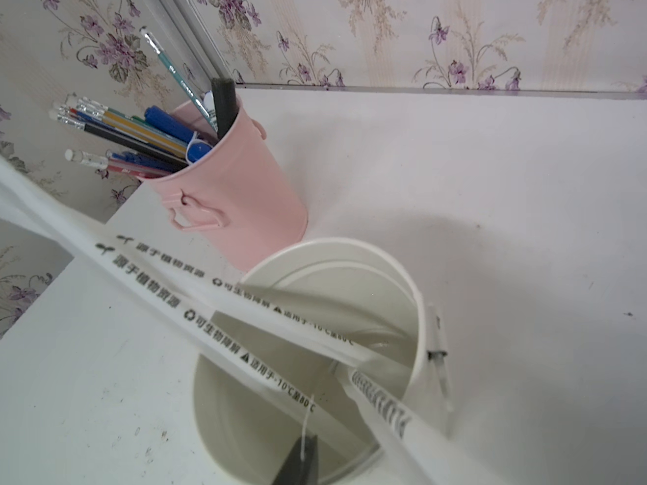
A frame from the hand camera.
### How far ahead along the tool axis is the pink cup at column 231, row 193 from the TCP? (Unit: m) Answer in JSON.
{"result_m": 0.179}

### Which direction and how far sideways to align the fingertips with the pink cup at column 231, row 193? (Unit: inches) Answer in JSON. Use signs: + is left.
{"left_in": 3.8}

